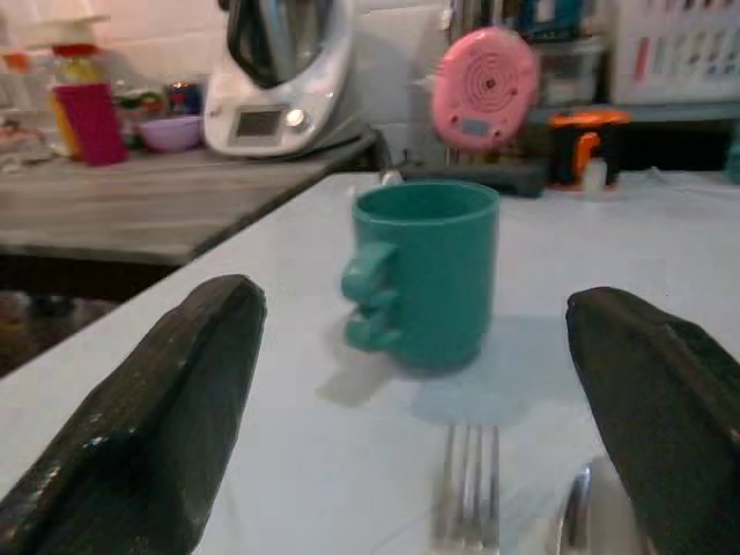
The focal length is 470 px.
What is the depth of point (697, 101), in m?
0.531
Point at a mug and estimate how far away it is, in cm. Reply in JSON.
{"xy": [424, 274], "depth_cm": 22.1}
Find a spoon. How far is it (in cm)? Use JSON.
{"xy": [592, 511], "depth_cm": 15.4}
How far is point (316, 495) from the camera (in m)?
0.193
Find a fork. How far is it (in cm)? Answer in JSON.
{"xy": [468, 483], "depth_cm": 18.8}
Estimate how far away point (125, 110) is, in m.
0.991
